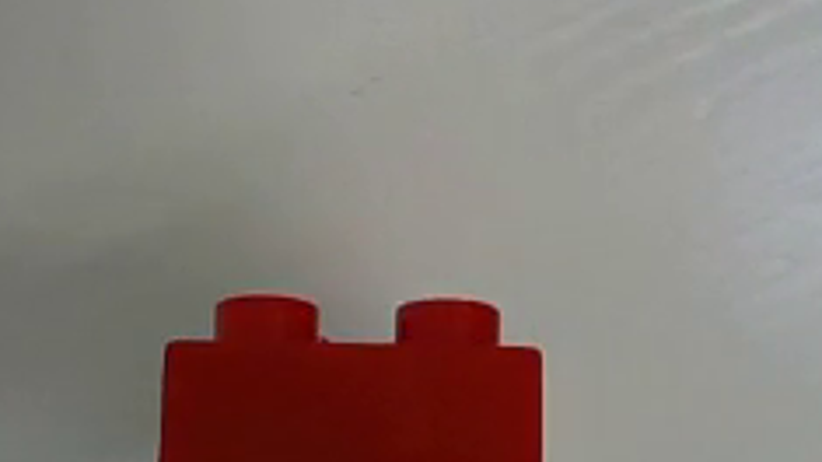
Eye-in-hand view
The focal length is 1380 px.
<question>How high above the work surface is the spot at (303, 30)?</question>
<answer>0.000m</answer>
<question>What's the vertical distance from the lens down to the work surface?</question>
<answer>0.178m</answer>
